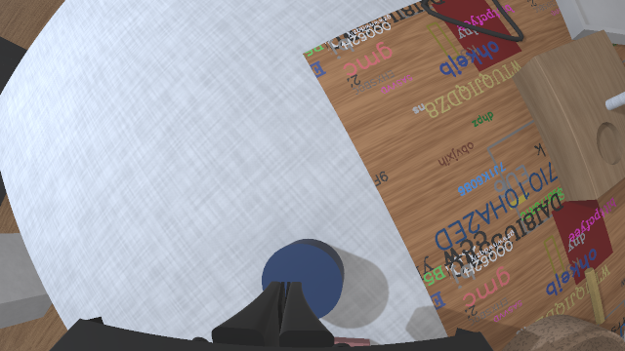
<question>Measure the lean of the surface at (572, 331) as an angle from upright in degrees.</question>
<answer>2</answer>
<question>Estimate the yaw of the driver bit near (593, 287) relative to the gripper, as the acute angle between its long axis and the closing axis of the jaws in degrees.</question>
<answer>64</answer>
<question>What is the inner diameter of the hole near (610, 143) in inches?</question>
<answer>1.0</answer>
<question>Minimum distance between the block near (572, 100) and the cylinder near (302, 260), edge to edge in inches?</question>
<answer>6.1</answer>
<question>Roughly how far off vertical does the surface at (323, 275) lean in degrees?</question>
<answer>90</answer>
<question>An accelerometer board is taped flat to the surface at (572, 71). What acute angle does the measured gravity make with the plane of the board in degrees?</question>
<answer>90</answer>
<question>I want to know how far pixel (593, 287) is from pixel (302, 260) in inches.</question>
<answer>7.9</answer>
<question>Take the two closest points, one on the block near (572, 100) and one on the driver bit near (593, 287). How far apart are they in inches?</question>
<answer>2.1</answer>
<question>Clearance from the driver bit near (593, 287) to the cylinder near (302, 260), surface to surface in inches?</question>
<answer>6.7</answer>
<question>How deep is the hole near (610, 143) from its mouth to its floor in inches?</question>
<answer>0.2</answer>
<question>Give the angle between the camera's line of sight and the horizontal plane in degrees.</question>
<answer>80</answer>
